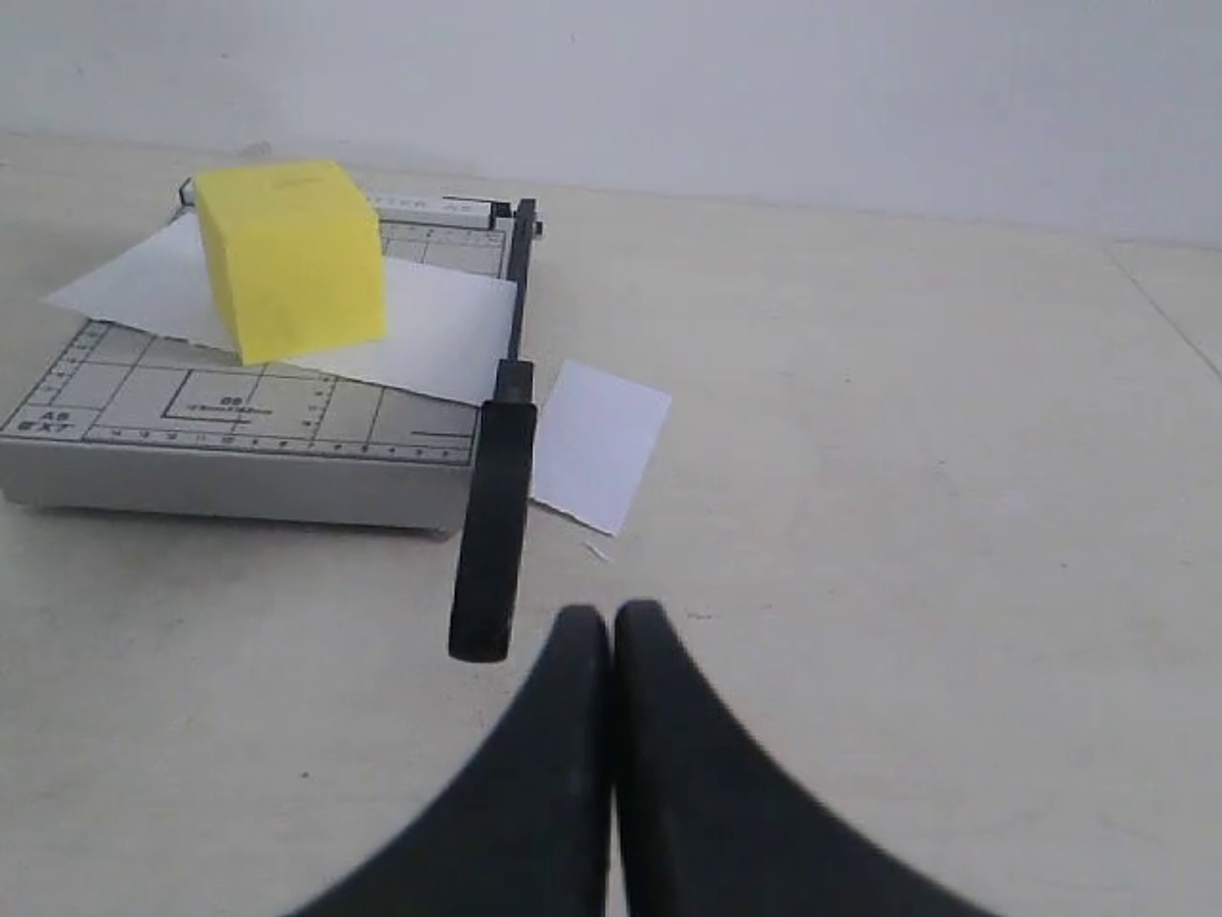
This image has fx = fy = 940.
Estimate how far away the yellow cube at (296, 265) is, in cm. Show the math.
Real size ≈ 8.1 cm
Edge pixels: (278, 166), (312, 350)
Apparent size = √((312 - 278)² + (350 - 166)²) = 187 px
Distance = focal length × real size / apparent size = 940 × 8.1 / 187 = 40.7 cm
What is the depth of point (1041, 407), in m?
0.501
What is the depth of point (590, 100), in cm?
64.9
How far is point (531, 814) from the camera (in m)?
0.072
